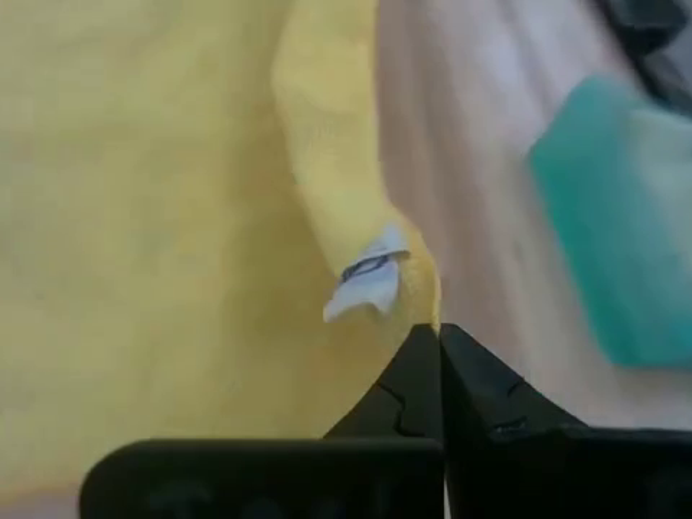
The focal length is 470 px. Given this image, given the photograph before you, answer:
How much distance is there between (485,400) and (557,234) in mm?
266

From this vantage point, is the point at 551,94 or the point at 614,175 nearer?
the point at 614,175

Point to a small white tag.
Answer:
(369,283)

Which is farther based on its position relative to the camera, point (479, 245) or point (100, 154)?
point (479, 245)

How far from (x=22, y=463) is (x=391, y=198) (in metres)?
0.19

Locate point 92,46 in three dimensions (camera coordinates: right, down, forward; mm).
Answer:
(-117, -99, 225)

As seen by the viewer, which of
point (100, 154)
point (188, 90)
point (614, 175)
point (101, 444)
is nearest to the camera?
point (101, 444)

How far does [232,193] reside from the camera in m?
0.21

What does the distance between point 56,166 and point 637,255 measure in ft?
0.92

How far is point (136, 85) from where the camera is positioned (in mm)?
224

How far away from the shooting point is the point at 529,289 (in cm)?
26.7

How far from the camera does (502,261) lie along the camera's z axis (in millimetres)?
269

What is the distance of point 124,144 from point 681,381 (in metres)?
0.34

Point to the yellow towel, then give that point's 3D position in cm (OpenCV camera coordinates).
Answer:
[108,216], at (-9.2, -1.7, 18.9)

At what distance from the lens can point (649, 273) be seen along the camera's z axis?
0.780 feet

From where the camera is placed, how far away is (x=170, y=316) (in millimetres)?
180

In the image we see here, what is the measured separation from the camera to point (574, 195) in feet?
0.96

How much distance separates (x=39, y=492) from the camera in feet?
0.45

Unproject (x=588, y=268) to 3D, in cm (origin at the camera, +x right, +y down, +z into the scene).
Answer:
(14.9, 0.6, 27.6)
